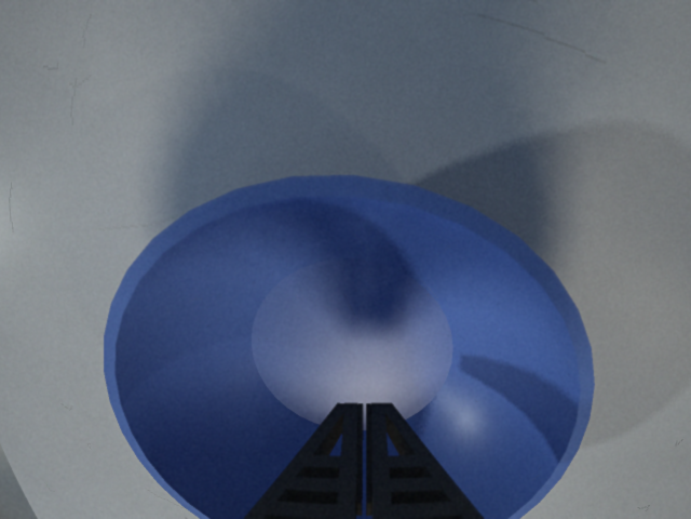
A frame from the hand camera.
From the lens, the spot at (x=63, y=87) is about 3.6 inches away.
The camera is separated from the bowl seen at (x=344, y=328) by 4.0 inches.
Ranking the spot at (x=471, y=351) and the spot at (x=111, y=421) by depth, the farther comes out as the spot at (x=111, y=421).
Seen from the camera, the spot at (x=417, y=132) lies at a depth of 3.5 inches.
